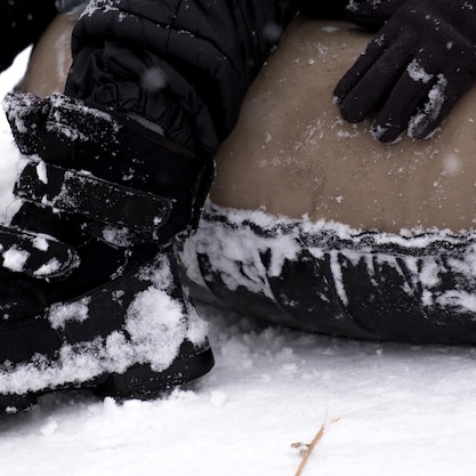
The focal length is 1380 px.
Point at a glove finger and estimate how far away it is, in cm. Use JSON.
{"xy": [370, 80], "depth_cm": 107.7}
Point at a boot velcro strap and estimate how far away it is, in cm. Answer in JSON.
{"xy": [93, 196], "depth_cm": 105.0}
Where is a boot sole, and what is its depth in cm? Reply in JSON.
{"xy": [13, 403], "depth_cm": 104.4}
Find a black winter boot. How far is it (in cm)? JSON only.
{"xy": [57, 276], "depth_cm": 105.6}
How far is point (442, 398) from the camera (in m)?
1.03
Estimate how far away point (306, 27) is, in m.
1.21
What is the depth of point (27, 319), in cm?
105.8
